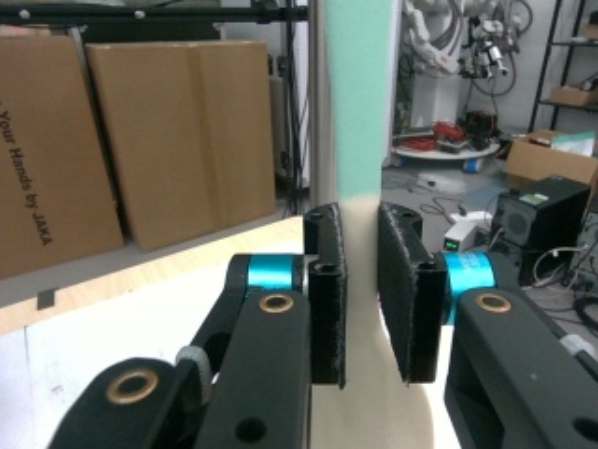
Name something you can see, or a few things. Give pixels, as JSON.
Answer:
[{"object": "utensil", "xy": [361, 141]}]

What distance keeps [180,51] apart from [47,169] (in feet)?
2.453

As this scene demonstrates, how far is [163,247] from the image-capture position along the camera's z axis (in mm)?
2032

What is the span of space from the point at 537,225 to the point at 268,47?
1562mm

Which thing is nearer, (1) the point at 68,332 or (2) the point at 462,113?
(1) the point at 68,332

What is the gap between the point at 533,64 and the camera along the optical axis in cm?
280.5

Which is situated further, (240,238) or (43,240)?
(43,240)

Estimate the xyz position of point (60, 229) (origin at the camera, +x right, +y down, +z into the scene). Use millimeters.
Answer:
(-1056, 21, 1845)

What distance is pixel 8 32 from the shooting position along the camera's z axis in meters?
1.709

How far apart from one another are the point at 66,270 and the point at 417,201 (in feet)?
6.119

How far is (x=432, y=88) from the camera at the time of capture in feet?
9.369

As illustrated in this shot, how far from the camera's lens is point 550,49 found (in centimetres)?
258.2

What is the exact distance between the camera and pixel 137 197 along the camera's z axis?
1.882 meters

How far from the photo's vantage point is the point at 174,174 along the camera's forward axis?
6.355 ft

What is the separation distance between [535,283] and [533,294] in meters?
0.059

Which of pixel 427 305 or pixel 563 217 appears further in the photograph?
pixel 563 217

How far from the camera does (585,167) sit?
2064 millimetres

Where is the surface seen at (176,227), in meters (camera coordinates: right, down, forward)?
(-0.602, 0.014, 2.036)
